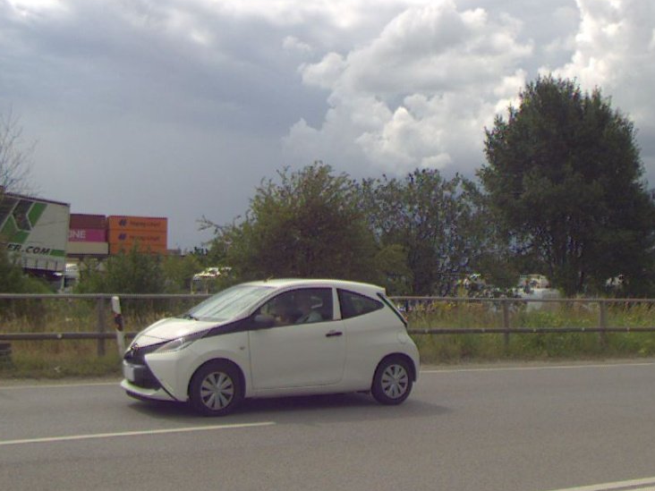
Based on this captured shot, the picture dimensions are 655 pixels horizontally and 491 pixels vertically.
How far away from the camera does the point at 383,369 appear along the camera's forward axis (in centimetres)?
1048

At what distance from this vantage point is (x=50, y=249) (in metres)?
41.4

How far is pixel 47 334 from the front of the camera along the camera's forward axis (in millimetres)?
15040

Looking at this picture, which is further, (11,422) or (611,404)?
(611,404)

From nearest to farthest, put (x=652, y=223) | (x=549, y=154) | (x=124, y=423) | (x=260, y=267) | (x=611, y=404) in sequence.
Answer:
(x=124, y=423)
(x=611, y=404)
(x=260, y=267)
(x=549, y=154)
(x=652, y=223)

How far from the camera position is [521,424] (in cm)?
900

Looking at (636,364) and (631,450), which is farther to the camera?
(636,364)

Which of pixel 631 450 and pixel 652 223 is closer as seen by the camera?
pixel 631 450

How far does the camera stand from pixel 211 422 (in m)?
8.60

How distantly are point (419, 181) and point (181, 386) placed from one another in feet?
64.9

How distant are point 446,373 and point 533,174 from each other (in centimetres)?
3747

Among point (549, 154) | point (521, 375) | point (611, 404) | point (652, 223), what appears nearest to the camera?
point (611, 404)

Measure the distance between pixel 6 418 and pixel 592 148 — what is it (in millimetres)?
43422

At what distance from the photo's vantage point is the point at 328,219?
80.9ft

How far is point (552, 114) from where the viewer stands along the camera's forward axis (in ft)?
160

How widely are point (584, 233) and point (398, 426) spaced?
4262cm

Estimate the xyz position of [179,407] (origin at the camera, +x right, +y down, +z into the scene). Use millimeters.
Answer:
(-1615, 1693, 9490)

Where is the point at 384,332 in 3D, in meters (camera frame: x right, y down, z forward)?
(0.68, 1.00, 10.53)

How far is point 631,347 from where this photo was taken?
18.2 m

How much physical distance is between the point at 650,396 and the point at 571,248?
38.1 metres

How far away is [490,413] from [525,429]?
3.05 ft

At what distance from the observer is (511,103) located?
164 ft

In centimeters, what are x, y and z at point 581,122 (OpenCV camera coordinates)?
(1366, -637, 4820)
